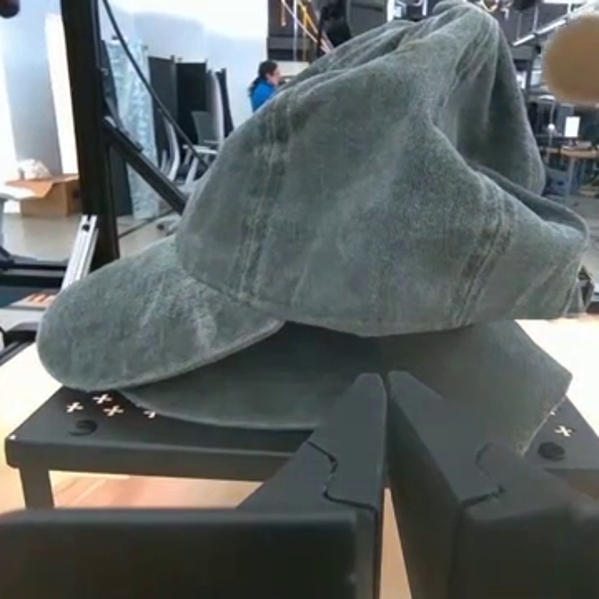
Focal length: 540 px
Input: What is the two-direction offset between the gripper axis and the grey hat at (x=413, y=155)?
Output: The gripper should go 9 millimetres right and 42 millimetres up.
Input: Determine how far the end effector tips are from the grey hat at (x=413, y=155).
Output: 65 millimetres from the fingertips.
